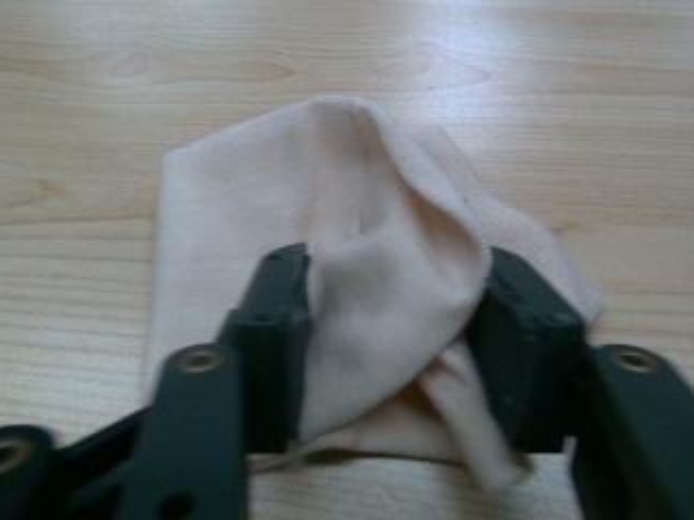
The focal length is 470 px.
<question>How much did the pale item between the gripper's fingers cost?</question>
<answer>Can't tell from the photo</answer>
<question>How far away from the viewer does the spot near (369,261) sit? Use millimetres. Format: JSON</question>
<answer>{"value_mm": 81}</answer>
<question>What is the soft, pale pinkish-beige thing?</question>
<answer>A piece of fabric</answer>
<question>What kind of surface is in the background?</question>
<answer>It is a light surface with a wood grain pattern.</answer>
